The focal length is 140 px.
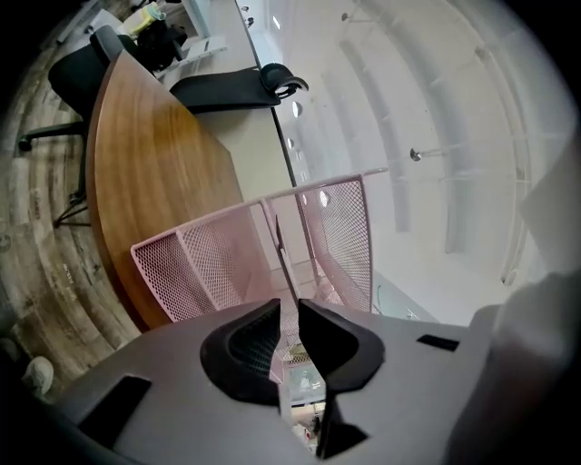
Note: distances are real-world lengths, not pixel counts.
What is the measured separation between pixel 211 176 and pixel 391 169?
3693 mm

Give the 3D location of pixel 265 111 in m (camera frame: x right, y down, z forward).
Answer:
(-0.130, -0.606, 0.553)

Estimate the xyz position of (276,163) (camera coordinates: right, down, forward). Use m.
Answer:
(-0.072, -0.326, 0.618)

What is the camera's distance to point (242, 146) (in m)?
0.578

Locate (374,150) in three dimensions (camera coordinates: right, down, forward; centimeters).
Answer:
(211.9, -208.1, 288.7)

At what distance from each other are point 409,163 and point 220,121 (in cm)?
332.1

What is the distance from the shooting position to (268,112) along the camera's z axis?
21.89 inches

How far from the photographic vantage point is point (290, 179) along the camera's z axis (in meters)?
0.643

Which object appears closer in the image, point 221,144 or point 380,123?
point 221,144

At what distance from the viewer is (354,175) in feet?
0.386

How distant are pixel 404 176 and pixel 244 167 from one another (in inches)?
131.59

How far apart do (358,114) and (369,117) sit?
40.5 cm

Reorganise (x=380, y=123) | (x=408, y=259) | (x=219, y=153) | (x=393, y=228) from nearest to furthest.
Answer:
1. (x=219, y=153)
2. (x=408, y=259)
3. (x=380, y=123)
4. (x=393, y=228)

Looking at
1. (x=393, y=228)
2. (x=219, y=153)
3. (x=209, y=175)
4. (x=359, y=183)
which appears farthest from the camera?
(x=393, y=228)

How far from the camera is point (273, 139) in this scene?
1.944ft

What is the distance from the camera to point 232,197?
0.492 metres

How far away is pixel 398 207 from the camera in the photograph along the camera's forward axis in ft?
9.120

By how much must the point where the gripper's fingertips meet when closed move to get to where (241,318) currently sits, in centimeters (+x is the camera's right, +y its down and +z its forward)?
(-3.8, -0.1, -3.8)

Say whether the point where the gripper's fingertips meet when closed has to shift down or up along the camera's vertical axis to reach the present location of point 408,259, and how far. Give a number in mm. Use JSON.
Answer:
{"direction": "down", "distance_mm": 425}

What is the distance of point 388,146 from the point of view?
2.445 m

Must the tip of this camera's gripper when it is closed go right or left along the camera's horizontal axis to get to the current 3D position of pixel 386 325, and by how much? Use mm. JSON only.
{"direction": "right", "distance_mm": 42}

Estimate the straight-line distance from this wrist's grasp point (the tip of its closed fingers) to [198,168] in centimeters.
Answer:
35.5

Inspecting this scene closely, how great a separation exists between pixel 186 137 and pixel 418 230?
12.179 ft

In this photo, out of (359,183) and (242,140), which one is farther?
(242,140)

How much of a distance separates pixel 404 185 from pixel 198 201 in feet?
11.863

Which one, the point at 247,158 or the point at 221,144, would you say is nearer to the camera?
the point at 221,144

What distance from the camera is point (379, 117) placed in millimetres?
2308
